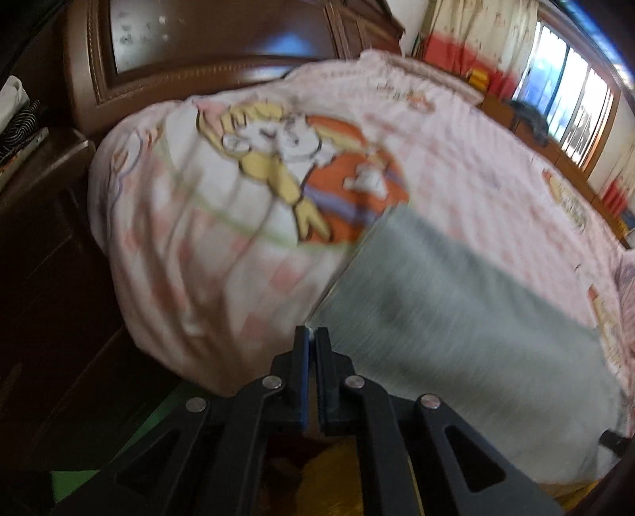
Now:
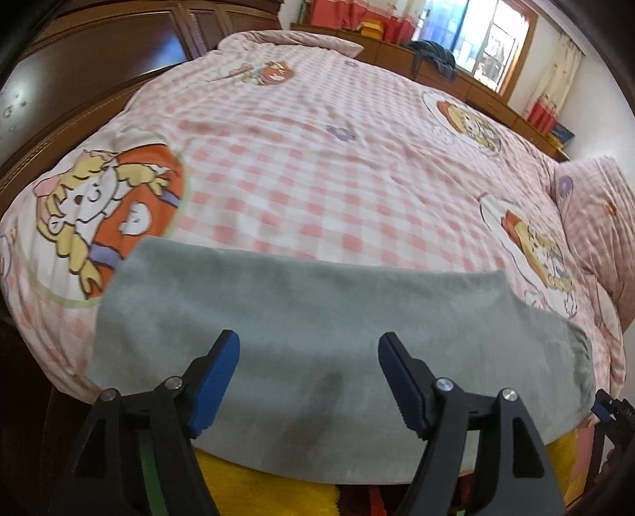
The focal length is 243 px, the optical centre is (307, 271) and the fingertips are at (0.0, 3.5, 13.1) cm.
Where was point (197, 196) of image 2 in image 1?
[419, 189]
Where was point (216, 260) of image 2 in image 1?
[470, 255]
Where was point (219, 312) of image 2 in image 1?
[481, 303]
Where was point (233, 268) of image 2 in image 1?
[482, 269]
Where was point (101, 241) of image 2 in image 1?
[322, 188]
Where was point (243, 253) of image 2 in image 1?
[485, 258]
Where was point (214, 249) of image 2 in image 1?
[464, 245]
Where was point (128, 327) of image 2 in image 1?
[401, 294]
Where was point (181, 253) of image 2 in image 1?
[442, 237]
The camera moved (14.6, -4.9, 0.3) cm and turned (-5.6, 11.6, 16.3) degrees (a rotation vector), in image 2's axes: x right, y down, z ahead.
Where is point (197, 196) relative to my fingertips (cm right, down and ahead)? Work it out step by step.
Match in image 1: (419, 189)
Lens distortion: too large to triangulate
Depth by eye: about 21.4 cm
Right of the camera: about -10.9 cm
Down from the camera: about -7.4 cm
Offset = (right, down, depth) - fingertips = (-10.9, -7.4, 21.4) - (0.0, 3.5, 13.1) = (-10.9, -10.9, 8.3) cm
If I closed now, would that point be between the fingertips? no
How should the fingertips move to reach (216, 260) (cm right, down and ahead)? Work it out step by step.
Match in image 1: (470, 255)
Lens distortion: too large to triangulate
Depth by eye: about 16.9 cm
Right of the camera: about -6.7 cm
Down from the camera: about -0.8 cm
Offset = (right, down, depth) - fingertips = (-6.7, -0.8, 16.9) - (0.0, 3.5, 13.1) = (-6.7, -4.3, 3.8) cm
If I closed now, would that point be between the fingertips? no
